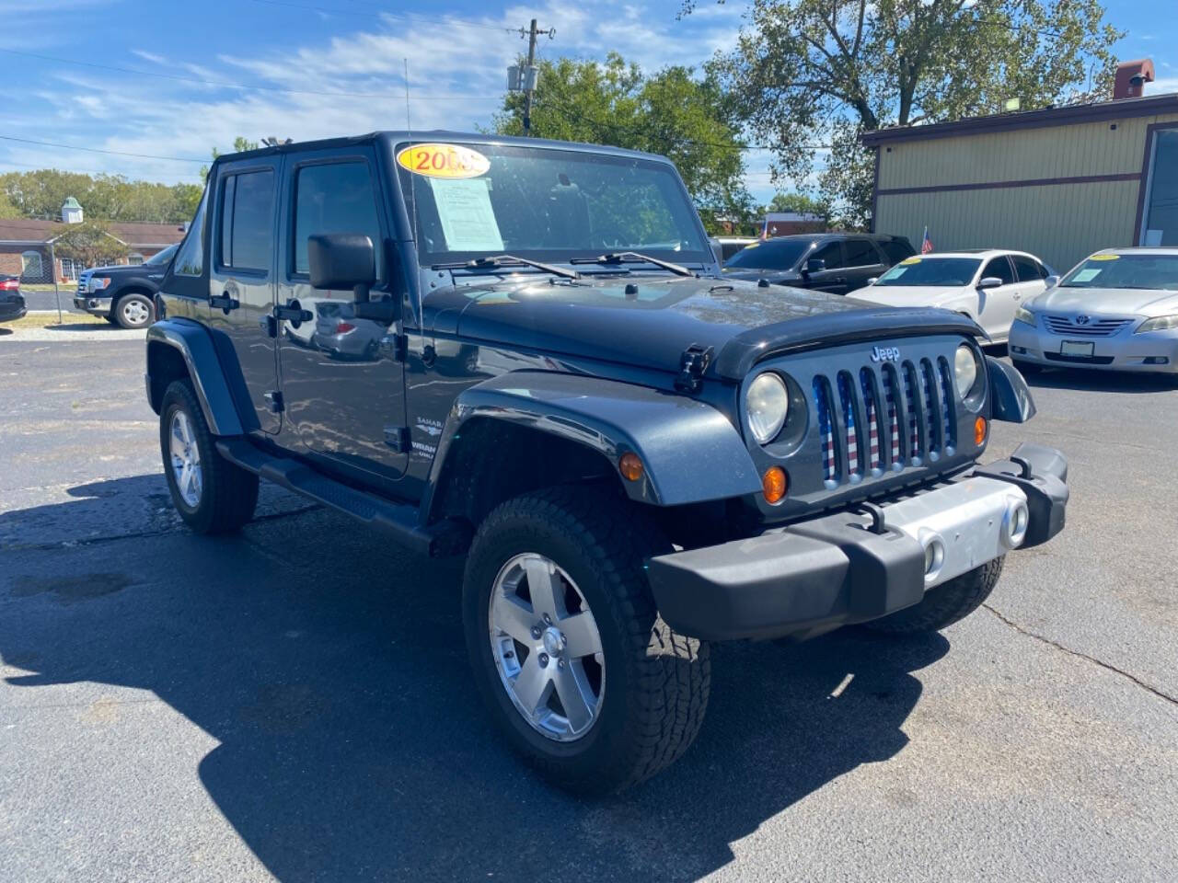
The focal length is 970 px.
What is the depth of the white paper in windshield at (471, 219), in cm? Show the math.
Edges: (458, 179), (476, 251)
Physical span ≈ 29.2 cm
Apparent span = √((476 − 458)² + (251 − 179)²) = 74 px
Depth = focal length × physical span / apparent span = 970 × 29.2 / 74 = 382.8 cm
